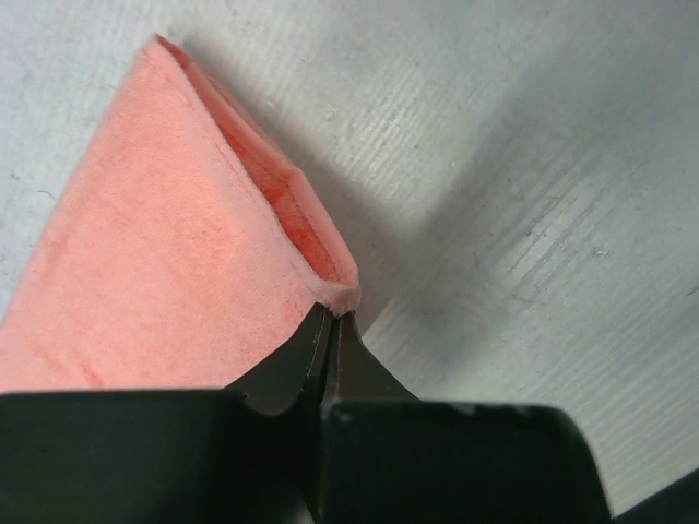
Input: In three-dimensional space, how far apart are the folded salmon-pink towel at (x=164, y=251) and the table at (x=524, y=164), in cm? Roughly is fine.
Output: 15 centimetres
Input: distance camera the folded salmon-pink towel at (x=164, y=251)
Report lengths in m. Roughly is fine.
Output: 0.19 metres
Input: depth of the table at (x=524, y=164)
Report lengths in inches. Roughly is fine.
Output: 6 inches
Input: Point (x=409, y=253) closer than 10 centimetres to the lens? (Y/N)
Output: N
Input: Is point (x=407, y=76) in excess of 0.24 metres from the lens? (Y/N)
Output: N
